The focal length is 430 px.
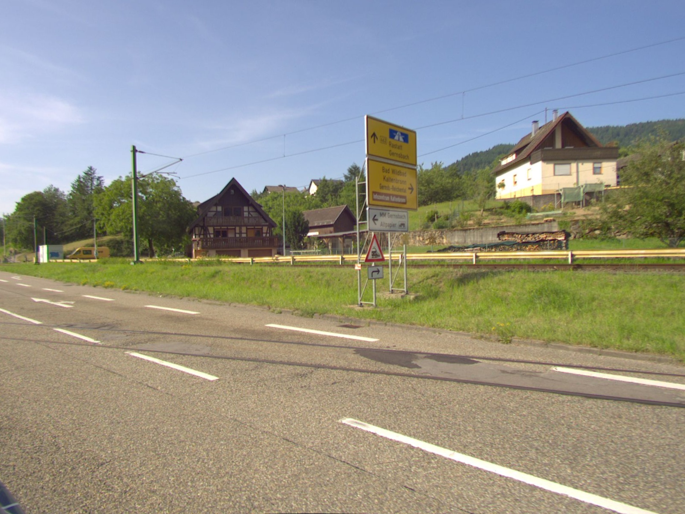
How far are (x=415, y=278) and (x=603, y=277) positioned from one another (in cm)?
468

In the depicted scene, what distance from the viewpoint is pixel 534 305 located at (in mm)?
9551

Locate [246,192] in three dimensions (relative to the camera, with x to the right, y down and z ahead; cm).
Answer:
(-1136, -735, 4950)

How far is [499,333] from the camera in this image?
8.02 metres

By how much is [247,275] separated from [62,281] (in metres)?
16.5

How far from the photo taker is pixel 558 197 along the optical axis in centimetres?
4409

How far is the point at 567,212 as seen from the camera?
42.4 metres

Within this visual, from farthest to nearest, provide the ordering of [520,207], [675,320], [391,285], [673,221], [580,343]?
1. [520,207]
2. [673,221]
3. [391,285]
4. [675,320]
5. [580,343]

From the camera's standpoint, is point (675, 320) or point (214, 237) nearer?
point (675, 320)

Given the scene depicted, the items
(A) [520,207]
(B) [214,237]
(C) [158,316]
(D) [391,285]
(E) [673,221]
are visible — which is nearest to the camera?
(C) [158,316]

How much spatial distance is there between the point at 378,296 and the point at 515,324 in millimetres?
4454

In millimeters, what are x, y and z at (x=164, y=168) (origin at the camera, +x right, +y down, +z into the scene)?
(-11756, -5676, 27430)

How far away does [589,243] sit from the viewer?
36182mm

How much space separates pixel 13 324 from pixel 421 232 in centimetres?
3803

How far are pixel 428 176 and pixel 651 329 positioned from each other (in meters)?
59.0

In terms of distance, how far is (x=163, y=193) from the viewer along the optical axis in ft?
186

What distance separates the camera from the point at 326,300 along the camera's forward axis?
12.3 meters

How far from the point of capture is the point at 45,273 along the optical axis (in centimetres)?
3055

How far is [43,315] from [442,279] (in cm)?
1121

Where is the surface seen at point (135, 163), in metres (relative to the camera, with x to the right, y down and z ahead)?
(-12.97, -5.65, 25.85)

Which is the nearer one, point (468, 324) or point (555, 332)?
point (555, 332)

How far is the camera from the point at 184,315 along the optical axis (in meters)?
11.3

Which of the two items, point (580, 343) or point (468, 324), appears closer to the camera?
point (580, 343)
